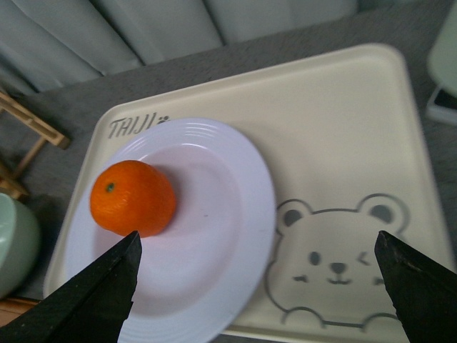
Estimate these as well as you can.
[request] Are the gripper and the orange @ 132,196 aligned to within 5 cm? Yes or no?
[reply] no
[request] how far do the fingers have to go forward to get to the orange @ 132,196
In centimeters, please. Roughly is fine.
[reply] approximately 13 cm
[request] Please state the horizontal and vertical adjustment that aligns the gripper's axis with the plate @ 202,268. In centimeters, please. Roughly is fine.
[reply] 3 cm to the left and 13 cm down
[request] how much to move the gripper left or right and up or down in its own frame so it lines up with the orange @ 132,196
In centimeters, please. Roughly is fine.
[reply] 9 cm to the left and 7 cm down
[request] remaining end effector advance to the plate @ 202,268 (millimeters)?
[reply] approximately 104 mm
